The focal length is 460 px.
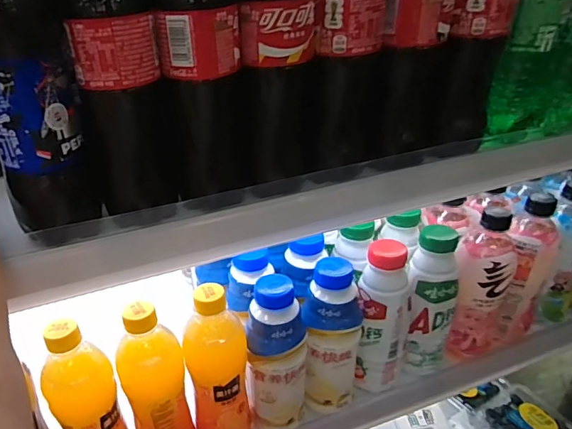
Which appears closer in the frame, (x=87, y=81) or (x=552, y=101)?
(x=87, y=81)

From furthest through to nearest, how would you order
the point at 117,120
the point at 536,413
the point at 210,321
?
the point at 536,413 > the point at 210,321 > the point at 117,120

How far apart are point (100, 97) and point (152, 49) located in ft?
0.173

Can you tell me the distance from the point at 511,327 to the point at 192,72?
0.517m

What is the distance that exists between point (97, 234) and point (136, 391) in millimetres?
151

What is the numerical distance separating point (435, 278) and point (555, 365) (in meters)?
0.541

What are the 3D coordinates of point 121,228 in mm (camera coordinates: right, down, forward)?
(-143, 12, 383)

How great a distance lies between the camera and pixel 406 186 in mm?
484

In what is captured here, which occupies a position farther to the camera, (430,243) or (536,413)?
(536,413)

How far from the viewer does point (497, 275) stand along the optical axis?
1.748 ft

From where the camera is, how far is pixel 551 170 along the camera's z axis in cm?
58.4

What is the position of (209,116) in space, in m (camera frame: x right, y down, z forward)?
(-0.063, -0.079, 0.369)

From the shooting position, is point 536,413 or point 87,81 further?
point 536,413

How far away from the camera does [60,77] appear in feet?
1.009

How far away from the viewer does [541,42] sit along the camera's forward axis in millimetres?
462

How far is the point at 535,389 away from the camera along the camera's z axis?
84.1cm

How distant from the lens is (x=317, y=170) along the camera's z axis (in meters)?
0.442

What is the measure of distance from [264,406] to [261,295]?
0.141m

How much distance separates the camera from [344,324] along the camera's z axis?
483mm

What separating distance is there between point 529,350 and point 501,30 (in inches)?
18.06

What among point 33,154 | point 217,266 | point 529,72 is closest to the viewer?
point 33,154

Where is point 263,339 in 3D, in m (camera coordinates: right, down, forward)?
(-0.023, 0.125, 0.448)

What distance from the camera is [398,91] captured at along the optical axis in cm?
43.5
